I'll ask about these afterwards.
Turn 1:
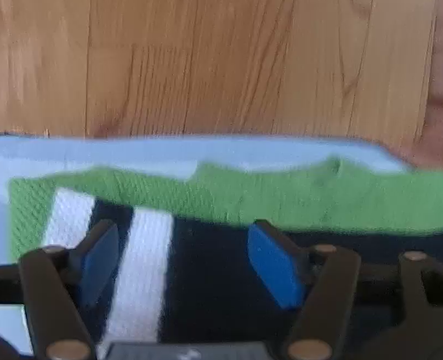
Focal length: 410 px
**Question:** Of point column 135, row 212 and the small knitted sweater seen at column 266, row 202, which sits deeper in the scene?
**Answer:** the small knitted sweater seen at column 266, row 202

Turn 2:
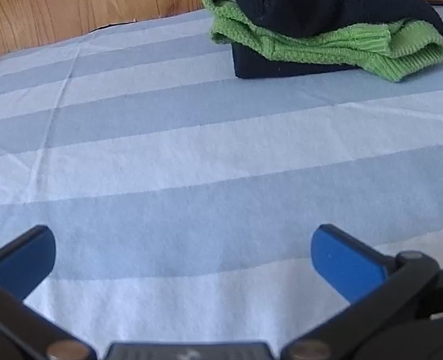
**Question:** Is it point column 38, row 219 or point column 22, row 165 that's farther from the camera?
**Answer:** point column 22, row 165

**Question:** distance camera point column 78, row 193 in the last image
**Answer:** 24.4 cm

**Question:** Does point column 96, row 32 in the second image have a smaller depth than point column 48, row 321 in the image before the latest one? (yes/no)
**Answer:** no

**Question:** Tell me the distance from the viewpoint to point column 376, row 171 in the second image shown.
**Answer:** 21.8 cm

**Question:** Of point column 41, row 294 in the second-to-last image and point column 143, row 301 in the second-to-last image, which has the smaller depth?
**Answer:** point column 41, row 294 in the second-to-last image

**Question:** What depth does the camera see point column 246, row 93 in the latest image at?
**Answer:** 30.3 cm

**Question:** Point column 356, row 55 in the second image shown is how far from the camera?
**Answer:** 28.5 cm

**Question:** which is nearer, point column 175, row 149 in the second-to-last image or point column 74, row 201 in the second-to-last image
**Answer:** point column 74, row 201 in the second-to-last image

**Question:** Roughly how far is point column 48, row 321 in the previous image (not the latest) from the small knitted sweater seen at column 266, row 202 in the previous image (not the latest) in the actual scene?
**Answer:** 19.4 cm

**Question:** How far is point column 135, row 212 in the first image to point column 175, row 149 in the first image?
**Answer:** 13.0 cm

